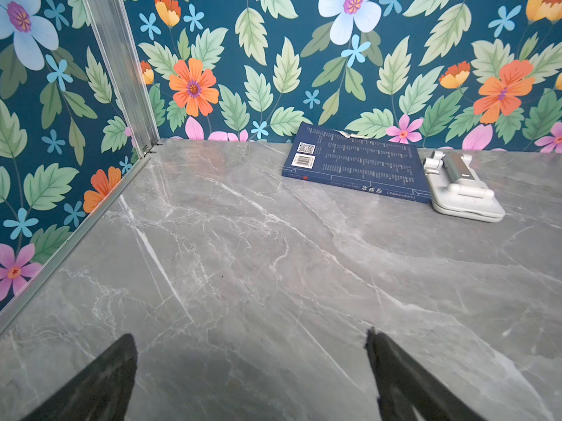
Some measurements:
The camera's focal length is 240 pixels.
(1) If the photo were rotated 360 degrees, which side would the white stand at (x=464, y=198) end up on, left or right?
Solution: right
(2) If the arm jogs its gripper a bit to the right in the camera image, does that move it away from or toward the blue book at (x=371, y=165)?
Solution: toward
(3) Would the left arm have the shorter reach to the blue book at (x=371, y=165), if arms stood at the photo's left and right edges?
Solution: no
